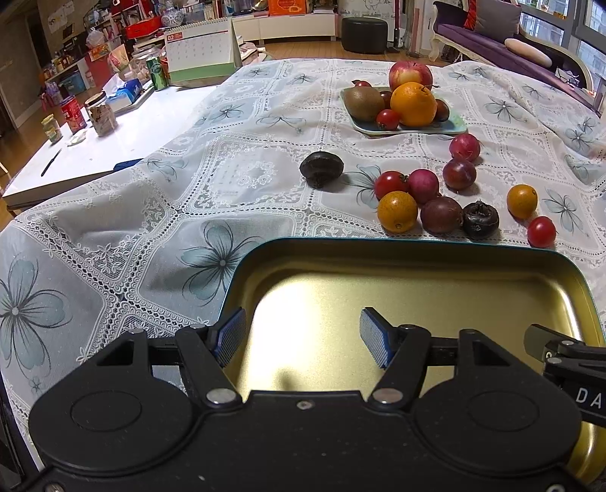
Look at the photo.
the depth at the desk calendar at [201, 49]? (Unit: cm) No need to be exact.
72 cm
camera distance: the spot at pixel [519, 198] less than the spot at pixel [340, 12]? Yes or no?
Yes
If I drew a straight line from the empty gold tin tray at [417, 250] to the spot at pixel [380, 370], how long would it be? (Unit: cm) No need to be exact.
10 cm
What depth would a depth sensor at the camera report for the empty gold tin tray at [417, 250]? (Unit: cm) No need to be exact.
21 cm
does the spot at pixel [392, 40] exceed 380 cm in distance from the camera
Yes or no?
No
